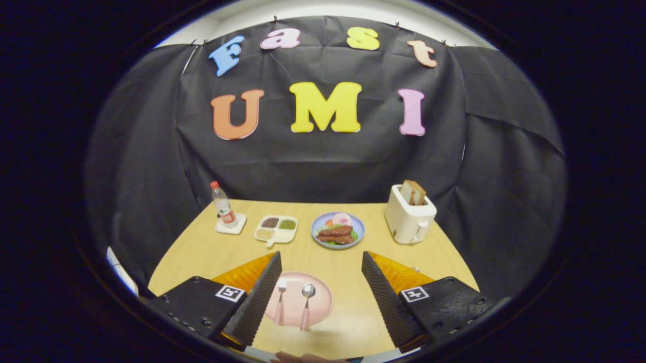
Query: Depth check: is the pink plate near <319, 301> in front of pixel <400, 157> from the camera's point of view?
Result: yep
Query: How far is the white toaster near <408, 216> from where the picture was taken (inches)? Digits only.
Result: 18
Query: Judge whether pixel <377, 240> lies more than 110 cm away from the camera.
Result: nope
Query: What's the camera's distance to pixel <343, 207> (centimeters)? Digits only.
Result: 74
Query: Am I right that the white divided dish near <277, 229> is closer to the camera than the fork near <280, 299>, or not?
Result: nope
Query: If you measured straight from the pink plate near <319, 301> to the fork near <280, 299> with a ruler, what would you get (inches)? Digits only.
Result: 4
